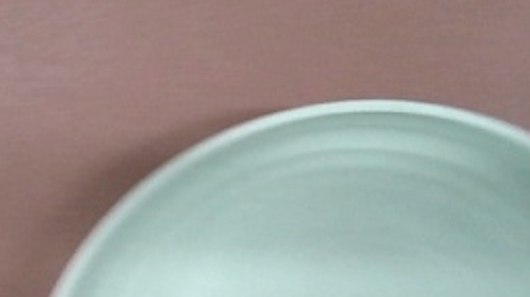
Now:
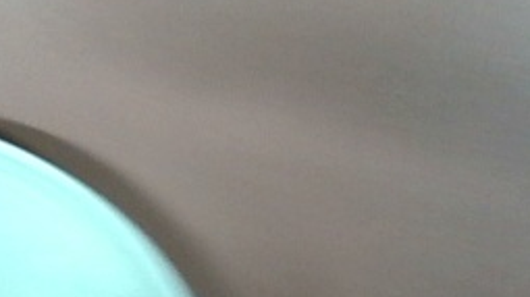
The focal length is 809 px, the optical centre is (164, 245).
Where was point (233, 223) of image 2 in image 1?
out of view
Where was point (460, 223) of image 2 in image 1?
out of view
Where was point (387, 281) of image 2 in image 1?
out of view
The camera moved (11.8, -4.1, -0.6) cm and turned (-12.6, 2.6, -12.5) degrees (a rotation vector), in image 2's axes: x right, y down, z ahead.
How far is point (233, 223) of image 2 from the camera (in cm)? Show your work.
In image 1: out of view, so can't triangulate
Depth ~ 25.2 cm
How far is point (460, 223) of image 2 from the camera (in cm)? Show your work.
In image 1: out of view, so can't triangulate
Depth ~ 25.0 cm
